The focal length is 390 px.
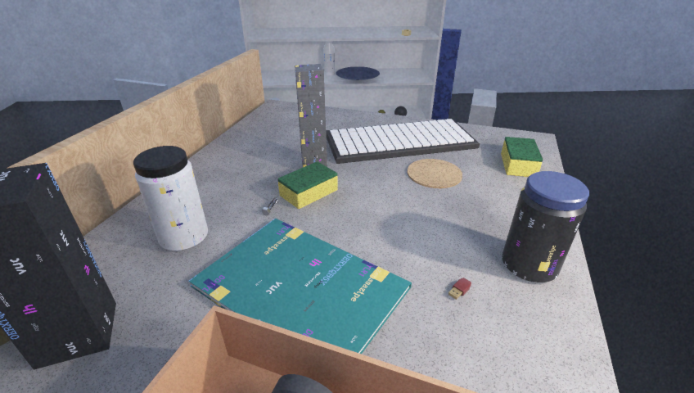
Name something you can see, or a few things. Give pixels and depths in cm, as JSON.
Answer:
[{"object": "coaster", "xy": [434, 173], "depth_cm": 72.8}, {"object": "keyboard", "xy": [398, 140], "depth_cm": 82.1}, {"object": "book", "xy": [304, 286], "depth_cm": 49.2}, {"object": "jar", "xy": [544, 225], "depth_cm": 45.7}]

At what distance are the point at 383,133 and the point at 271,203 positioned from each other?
32.0 cm

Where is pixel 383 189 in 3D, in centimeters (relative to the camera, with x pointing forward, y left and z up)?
(69.3, -6.4, 1.2)

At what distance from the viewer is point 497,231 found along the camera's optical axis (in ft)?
1.958

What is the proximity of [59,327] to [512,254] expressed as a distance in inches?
20.34

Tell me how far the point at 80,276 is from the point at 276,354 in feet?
0.694

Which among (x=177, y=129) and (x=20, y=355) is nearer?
(x=20, y=355)

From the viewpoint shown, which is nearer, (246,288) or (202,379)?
(202,379)

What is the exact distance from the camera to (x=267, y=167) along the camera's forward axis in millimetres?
757

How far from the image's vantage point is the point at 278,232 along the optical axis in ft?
1.905

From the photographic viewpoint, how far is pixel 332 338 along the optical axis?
430 mm

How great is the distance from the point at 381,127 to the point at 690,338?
1.540 m

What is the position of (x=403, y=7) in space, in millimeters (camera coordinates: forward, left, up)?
(1987, -283, 951)

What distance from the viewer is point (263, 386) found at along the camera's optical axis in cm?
39.3

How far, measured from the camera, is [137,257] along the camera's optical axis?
0.551 m

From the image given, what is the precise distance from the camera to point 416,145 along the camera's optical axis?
0.795 metres

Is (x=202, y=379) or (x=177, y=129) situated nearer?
(x=202, y=379)

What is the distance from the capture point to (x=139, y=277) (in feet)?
1.703
